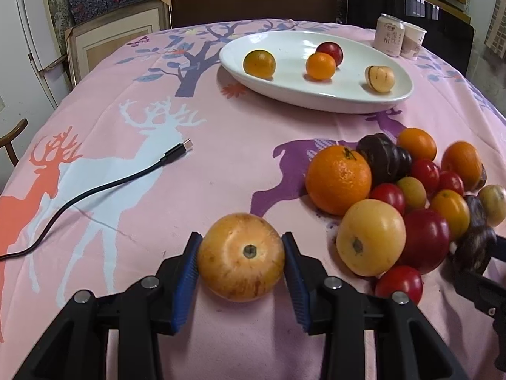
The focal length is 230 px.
Operator: I'd like the distance from the camera to the bench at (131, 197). Roughly is fine. Reply in plain English.
Robot: That's 162 millimeters.
Operator: Jaw opening for the yellow fruit? Roughly is fine. Reply in plain English.
Robot: It's about 40 millimeters across.
Operator: Tell me: the white plate or the yellow fruit, which is nearer the camera? Reply in plain English.
Robot: The yellow fruit is the nearer one.
